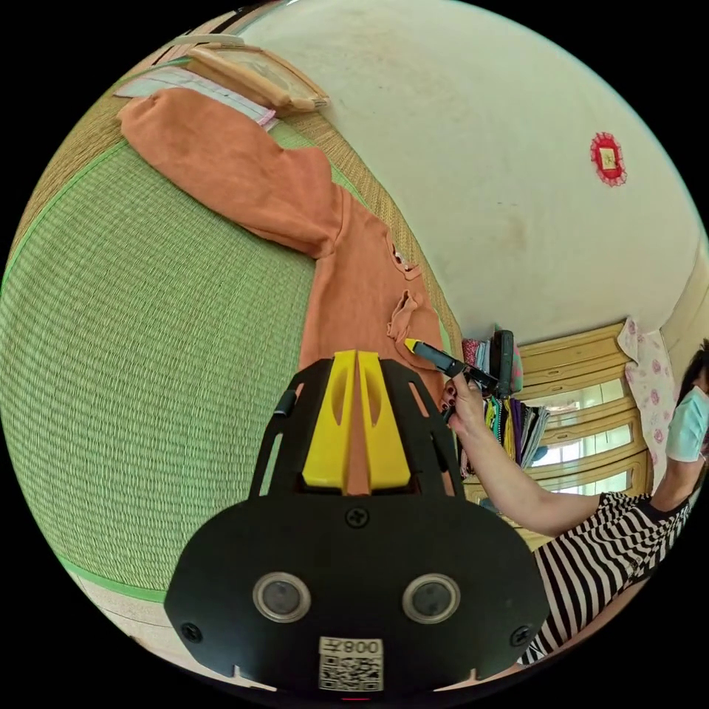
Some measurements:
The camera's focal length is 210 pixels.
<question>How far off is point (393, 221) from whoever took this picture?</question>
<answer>Estimated at 64.5 centimeters.</answer>
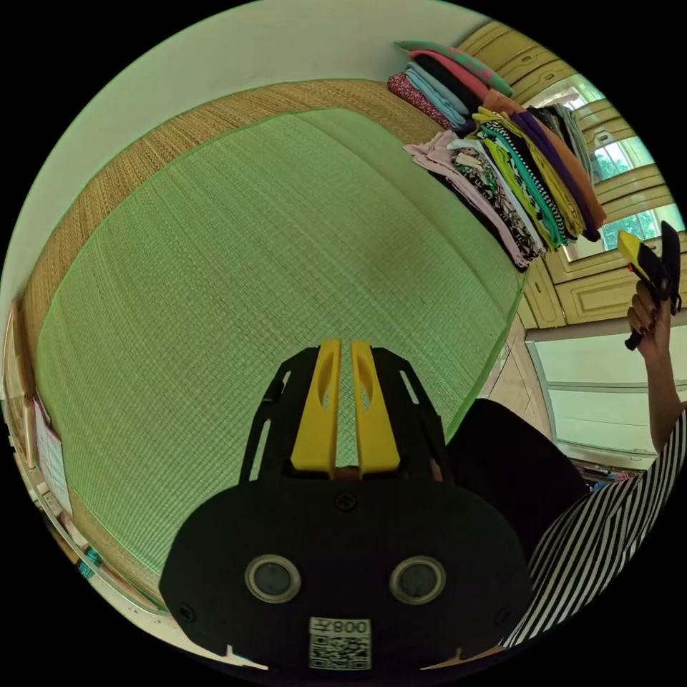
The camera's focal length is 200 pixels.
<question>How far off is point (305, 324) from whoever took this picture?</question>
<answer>Estimated at 27.2 centimeters.</answer>
